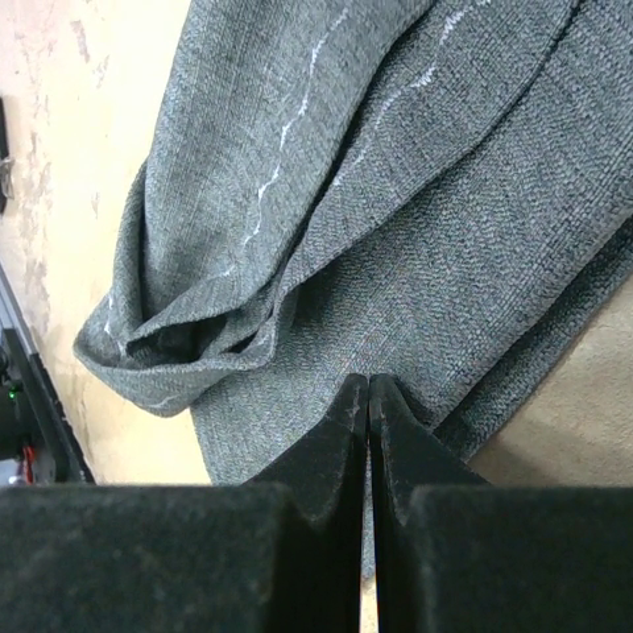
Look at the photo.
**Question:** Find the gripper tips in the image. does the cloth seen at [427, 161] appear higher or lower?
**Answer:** The cloth seen at [427, 161] is higher in the image.

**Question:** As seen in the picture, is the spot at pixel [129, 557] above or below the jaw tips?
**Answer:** In the picture, the spot at pixel [129, 557] is below the jaw tips.

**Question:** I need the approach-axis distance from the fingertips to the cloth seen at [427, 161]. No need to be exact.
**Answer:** 1 in ahead.

